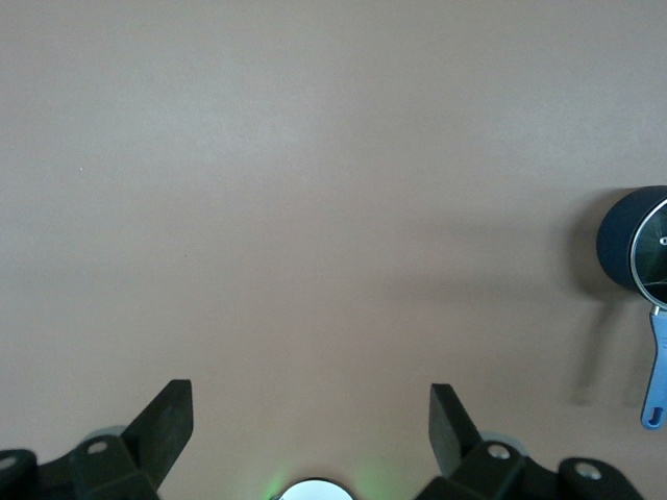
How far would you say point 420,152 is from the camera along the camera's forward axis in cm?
59.2

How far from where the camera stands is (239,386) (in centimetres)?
67.9

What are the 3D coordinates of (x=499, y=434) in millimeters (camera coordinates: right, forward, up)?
(274, 673, -303)

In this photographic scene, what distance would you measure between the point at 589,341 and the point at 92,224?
810 millimetres

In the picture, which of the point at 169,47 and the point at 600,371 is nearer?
the point at 169,47

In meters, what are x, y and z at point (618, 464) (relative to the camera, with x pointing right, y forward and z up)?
(0.474, 0.674, -0.353)

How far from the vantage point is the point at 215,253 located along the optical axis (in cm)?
63.6

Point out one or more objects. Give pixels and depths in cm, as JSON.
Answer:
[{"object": "pot", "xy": [624, 243], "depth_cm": 53.5}]

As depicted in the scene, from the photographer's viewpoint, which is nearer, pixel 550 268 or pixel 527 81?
pixel 527 81

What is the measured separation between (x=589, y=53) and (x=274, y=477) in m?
0.831

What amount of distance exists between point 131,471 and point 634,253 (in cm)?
61.1

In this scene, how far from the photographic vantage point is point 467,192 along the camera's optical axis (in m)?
0.600

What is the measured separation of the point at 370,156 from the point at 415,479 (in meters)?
0.553

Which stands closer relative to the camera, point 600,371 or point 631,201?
point 631,201

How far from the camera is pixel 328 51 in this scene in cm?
57.1

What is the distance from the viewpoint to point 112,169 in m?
0.618

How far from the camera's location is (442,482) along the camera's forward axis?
0.087 m

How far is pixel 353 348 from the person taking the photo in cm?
65.6
